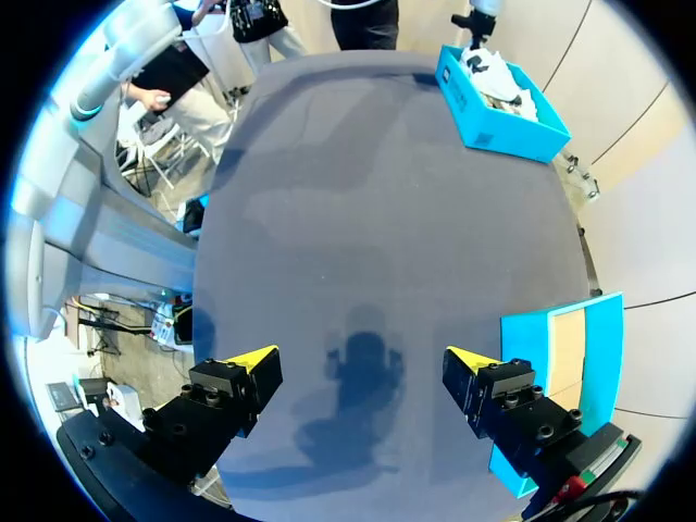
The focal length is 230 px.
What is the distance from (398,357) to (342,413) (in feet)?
0.491

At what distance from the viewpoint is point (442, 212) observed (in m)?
0.434

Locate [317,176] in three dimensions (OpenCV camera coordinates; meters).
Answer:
(-0.099, -0.194, 0.457)

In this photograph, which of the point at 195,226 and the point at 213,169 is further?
the point at 213,169

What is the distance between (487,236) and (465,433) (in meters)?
0.409

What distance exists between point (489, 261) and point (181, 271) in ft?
3.140

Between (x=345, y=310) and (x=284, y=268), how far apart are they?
0.460 ft

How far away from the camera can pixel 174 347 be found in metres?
0.795

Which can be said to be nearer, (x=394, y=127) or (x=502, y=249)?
(x=502, y=249)

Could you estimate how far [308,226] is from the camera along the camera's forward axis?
0.432m

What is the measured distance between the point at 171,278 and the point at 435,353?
865mm

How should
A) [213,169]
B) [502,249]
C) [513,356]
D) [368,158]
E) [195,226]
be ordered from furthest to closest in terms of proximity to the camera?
[213,169]
[195,226]
[368,158]
[502,249]
[513,356]

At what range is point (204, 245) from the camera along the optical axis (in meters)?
0.430

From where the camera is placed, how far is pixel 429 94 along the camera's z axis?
52.4cm

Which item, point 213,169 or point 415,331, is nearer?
point 415,331

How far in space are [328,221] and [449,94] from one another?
0.518 m

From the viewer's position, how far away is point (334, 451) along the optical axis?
1.097ft

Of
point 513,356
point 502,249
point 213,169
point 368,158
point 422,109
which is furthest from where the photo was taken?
point 213,169

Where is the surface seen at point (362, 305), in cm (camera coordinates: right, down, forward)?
(-0.1, 6.6, 39.8)

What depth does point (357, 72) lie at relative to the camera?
55.7cm

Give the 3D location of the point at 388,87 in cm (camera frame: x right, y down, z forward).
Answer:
(7.7, -54.2, 53.1)

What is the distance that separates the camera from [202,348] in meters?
0.380

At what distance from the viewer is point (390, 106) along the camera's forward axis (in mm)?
509
